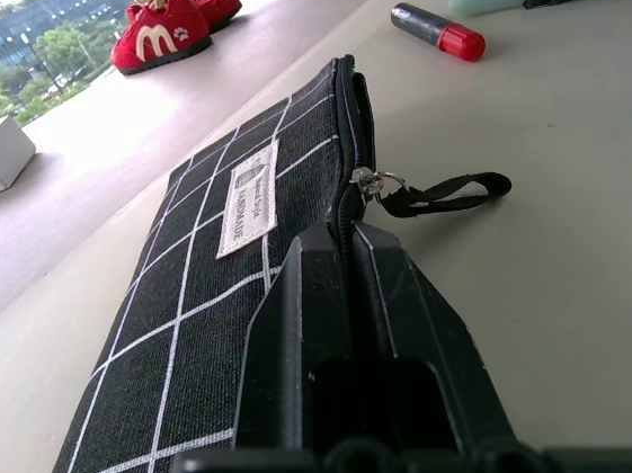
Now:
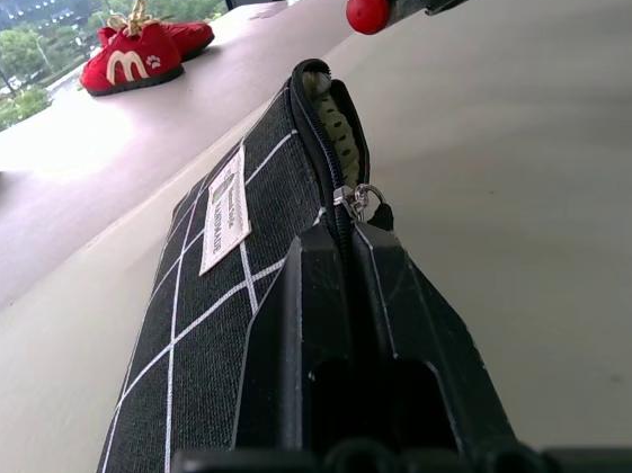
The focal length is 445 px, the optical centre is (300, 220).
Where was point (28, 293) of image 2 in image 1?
[61, 262]
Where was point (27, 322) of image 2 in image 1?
[59, 289]
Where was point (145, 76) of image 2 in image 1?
[174, 49]
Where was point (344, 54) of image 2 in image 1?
[376, 5]
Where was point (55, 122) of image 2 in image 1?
[91, 104]
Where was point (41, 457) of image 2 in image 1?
[67, 418]
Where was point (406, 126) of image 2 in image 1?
[446, 65]
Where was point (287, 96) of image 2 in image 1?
moved
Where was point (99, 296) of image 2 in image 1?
[128, 260]
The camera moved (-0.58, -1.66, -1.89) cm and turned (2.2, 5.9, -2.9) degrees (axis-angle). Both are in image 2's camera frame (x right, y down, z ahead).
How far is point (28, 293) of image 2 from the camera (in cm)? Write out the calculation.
Match in image 1: (61, 262)
Lens distortion: small
Corrected for the turn = (61, 262) rotated by (-2.2, -5.9, 2.9) degrees = (-5, 268)
Parallax in x = -5 − 28 = -33 px
Pixels from centre = -5 − 300 = -305 px
Depth = (focal length × move right − pixels from centre × move ahead) ÷ parallax = (445 × (-0.58) − (-305) × (-1.89)) ÷ (-33) = (-258.1 − 576.45) ÷ (-33) = -834.55 ÷ (-33) = 25.3 cm
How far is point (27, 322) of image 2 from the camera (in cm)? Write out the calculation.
Match in image 1: (59, 289)
Lens distortion: small
Corrected for the turn = (59, 289) rotated by (-2.2, -5.9, 2.9) degrees = (-10, 297)
Parallax in x = -10 − 27 = -37 px
Pixels from centre = -10 − 300 = -310 px
Depth = (focal length × move right − pixels from centre × move ahead) ÷ parallax = (445 × (-0.58) − (-310) × (-1.89)) ÷ (-37) = (-258.1 − 585.9) ÷ (-37) = -844 ÷ (-37) = 22.8 cm
